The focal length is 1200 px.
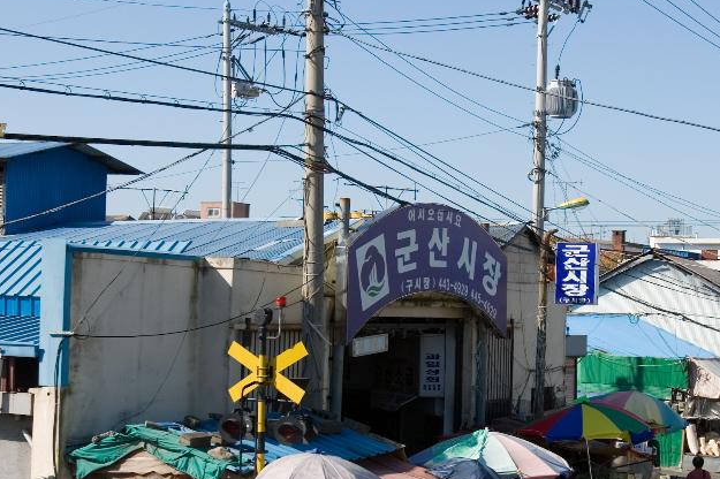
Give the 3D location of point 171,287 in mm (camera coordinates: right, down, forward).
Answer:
(-2751, 710, 17815)

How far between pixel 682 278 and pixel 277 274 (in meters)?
29.9

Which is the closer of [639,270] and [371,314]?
[371,314]

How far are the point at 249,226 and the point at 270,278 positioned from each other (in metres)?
4.09

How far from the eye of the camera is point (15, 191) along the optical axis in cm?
2512

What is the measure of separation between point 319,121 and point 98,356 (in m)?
4.52

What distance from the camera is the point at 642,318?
4358 cm

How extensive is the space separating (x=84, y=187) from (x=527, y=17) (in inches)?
427

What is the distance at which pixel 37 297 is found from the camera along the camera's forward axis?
17380 mm

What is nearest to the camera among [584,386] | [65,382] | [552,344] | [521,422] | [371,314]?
[65,382]

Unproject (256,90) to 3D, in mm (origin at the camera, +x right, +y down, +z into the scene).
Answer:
(-2766, -4001, 32988)

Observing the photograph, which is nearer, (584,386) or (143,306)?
(143,306)

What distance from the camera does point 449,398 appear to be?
78.5 ft

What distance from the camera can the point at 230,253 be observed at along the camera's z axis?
20.8 m

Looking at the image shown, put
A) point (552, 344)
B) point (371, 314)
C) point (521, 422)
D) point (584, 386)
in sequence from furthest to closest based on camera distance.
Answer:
1. point (584, 386)
2. point (552, 344)
3. point (521, 422)
4. point (371, 314)

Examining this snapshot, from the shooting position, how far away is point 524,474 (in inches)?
731

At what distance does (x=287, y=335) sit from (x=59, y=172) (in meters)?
9.28

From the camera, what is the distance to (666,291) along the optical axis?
46.3 metres

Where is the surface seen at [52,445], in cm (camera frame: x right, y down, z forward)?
(-404, 271, 1601)

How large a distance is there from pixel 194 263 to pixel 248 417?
9.53ft

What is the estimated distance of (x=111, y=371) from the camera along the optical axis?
55.1ft

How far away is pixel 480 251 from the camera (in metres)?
22.8
